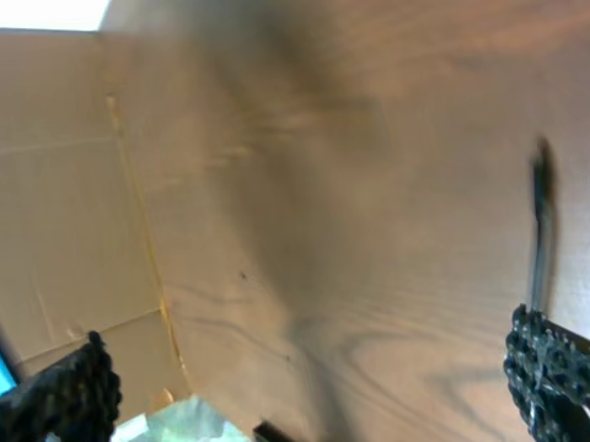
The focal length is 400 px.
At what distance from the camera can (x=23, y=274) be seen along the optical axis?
741 millimetres

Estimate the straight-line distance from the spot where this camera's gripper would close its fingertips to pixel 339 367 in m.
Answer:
0.34

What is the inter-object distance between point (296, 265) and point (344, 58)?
0.698 feet

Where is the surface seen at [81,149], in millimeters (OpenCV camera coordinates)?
(-429, -145, 800)

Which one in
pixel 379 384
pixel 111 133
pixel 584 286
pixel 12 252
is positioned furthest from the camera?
pixel 111 133

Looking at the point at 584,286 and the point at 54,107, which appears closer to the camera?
the point at 584,286

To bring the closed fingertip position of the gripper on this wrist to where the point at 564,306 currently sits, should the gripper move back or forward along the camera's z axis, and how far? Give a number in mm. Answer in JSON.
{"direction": "forward", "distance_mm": 122}

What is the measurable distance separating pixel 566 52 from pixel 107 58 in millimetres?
806

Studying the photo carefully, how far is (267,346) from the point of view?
1.732ft

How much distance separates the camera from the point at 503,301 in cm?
24.6

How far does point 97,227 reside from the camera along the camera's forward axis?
81.3 cm

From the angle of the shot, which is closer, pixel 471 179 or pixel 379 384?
pixel 471 179

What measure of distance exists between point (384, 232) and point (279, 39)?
0.19 metres

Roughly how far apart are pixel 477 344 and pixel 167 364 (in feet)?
2.53

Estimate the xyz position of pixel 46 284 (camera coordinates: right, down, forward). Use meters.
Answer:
(-0.476, 0.121, 0.760)

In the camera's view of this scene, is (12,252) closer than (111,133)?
Yes

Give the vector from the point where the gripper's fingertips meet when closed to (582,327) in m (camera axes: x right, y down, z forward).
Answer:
(0.155, 0.023, 0.118)

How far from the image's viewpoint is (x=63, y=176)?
78.1cm

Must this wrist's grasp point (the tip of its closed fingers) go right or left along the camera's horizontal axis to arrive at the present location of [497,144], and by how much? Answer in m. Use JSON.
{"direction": "right", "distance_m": 0.115}

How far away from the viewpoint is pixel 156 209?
75.7 cm

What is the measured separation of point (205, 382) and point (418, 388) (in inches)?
22.37

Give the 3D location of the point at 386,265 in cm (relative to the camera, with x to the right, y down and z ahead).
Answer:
(7.3, 3.6, 31.8)

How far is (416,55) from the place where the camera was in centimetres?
25.1

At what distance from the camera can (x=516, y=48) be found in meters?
0.20

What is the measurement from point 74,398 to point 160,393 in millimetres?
897

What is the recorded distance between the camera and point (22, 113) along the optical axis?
0.75 metres

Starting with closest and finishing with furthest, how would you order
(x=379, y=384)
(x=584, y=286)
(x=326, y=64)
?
(x=584, y=286)
(x=326, y=64)
(x=379, y=384)
